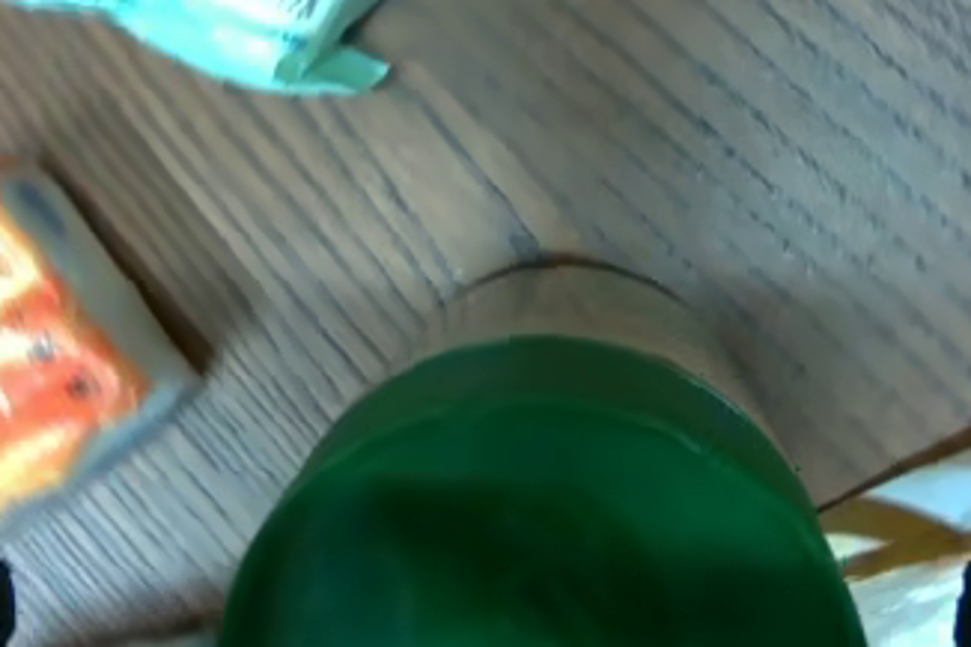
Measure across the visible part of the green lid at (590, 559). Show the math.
Physical span: about 5.2 cm
Endpoints: (248, 559), (829, 559)
Span in the image = 829 - 248 = 581 px
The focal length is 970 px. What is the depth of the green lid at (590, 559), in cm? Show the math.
Distance from the camera = focal length * physical span / span in the image = 970 * 5.2 / 581 = 8.7 cm
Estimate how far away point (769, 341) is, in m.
0.17
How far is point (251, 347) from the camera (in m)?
0.18
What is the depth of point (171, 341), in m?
0.18
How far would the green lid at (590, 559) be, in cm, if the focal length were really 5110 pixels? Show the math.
Distance from the camera = focal length * physical span / span in the image = 5110 * 5.2 / 581 = 45.7 cm
